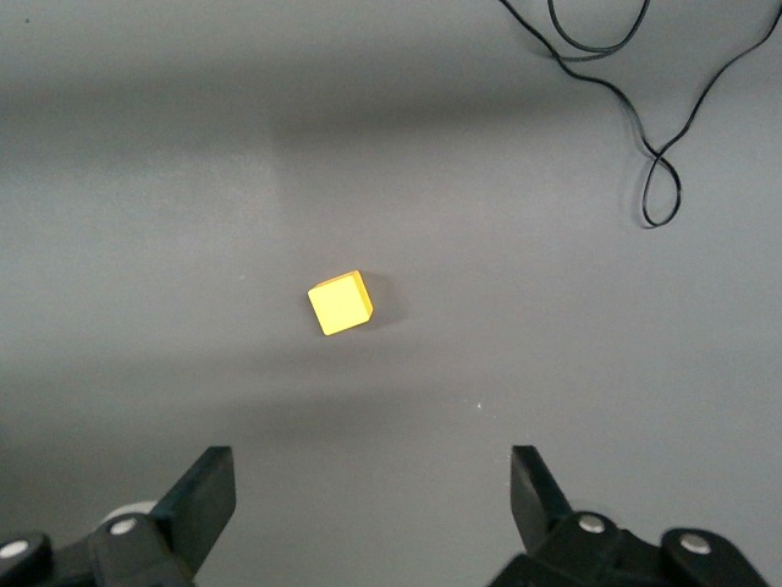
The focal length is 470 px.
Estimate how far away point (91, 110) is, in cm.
51.8
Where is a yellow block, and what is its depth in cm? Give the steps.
Location: (340, 300)
Edges: (332, 279), (350, 326)
Apparent size = √((350 - 332)² + (326 - 279)²) = 50 px
Real size ≈ 5.2 cm
Distance = focal length · real size / apparent size = 470 · 5.2 / 50 = 48.9 cm
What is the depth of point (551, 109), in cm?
49.3
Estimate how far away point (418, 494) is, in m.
0.573
